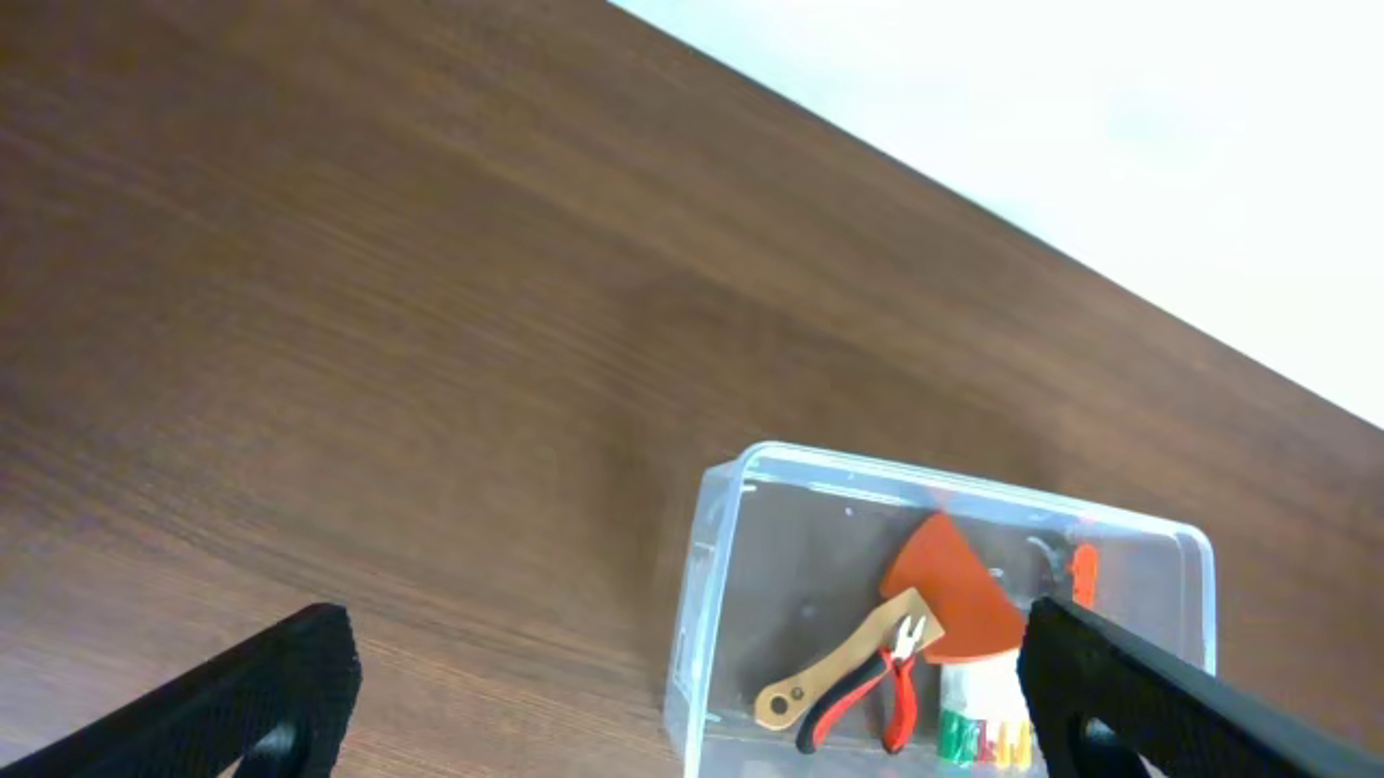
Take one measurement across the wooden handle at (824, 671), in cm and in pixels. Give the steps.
Actual span ~ 12.7 cm
Edge pixels: (756, 712), (929, 610)
Span in pixels = sqrt((929 - 756)**2 + (712 - 610)**2) = 201 px
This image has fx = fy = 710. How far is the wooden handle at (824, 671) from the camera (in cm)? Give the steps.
Distance = focal length * actual span / span in pixels = 710 * 12.7 / 201 = 44.9 cm
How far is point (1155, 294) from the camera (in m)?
0.566
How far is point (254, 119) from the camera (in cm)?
40.8
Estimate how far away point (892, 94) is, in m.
0.465
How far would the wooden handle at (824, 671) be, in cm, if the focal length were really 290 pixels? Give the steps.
Distance = focal length * actual span / span in pixels = 290 * 12.7 / 201 = 18.3 cm
